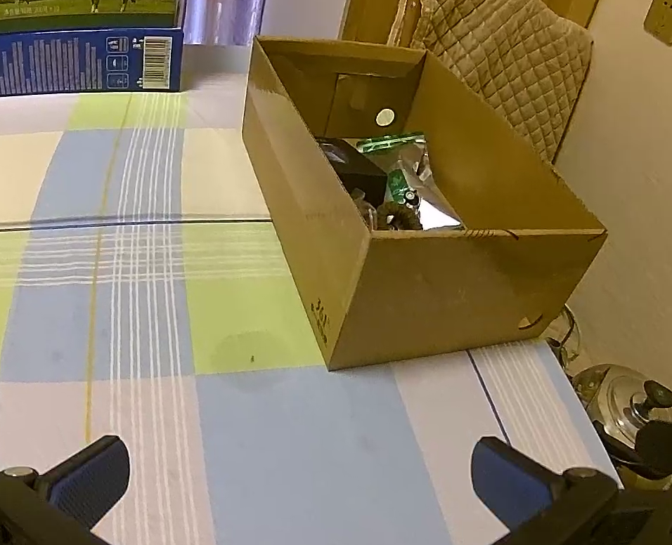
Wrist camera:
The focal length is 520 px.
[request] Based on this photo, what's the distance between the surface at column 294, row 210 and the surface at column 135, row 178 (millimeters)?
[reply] 192 millimeters
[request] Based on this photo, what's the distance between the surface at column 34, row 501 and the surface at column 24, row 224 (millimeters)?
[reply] 429 millimeters
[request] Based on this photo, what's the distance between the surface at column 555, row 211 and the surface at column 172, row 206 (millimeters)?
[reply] 348 millimeters
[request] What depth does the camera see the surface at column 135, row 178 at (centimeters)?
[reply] 50 centimeters
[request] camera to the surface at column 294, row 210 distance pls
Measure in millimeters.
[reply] 422 millimeters
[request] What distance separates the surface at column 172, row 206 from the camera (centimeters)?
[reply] 48 centimeters
